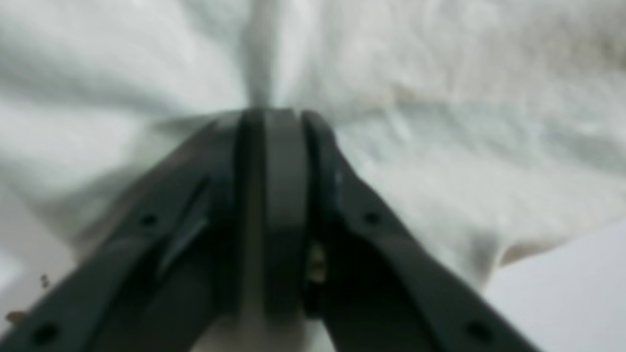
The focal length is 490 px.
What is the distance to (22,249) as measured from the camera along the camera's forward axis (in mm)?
100

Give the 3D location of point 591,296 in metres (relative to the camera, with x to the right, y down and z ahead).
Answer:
(0.078, 0.034, 0.144)

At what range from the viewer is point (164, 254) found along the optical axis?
0.242ft

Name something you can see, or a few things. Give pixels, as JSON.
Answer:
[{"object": "T-shirt", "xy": [402, 7]}]

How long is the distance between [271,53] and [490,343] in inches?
3.13

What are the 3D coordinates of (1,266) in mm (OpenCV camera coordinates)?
(-68, 20, 100)

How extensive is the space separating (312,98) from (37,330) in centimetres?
8.1

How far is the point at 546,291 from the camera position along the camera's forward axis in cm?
14.1

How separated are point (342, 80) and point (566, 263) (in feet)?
0.27

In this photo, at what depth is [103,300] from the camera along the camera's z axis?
0.203 feet

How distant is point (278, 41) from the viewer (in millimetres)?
115

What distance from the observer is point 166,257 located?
7.4cm

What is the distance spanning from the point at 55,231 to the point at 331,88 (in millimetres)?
71

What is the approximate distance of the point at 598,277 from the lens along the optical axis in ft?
0.47

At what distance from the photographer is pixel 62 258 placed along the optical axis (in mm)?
100
